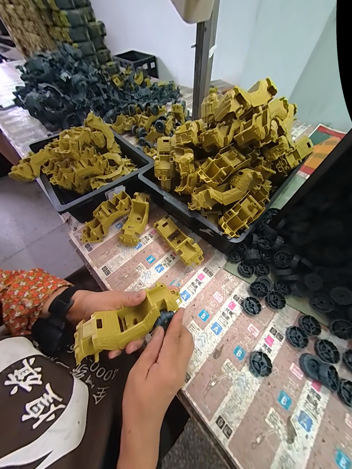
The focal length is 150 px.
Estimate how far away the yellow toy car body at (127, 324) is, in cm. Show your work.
Opposite edges: (73, 349), (179, 294)
True size ≈ 20.3 cm
Apparent size = √((179 - 73)² + (349 - 294)²) = 119 px
Depth = focal length × true size / apparent size = 150 × 20.3 / 119 = 25.6 cm
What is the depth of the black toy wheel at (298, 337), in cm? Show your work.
Opposite edges: (297, 326), (297, 348)
True size ≈ 4.7 cm
Apparent size = 348 - 326 = 22 px
Depth = focal length × true size / apparent size = 150 × 4.7 / 22 = 32.0 cm
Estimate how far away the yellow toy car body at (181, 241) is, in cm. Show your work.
Opposite edges: (159, 219), (200, 264)
True size ≈ 16.4 cm
Apparent size = √((200 - 159)² + (264 - 219)²) = 61 px
Depth = focal length × true size / apparent size = 150 × 16.4 / 61 = 40.3 cm
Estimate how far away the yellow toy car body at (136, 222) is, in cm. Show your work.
Opposite edges: (145, 193), (128, 246)
True size ≈ 16.3 cm
Apparent size = √((145 - 128)² + (246 - 193)²) = 56 px
Depth = focal length × true size / apparent size = 150 × 16.3 / 56 = 43.7 cm
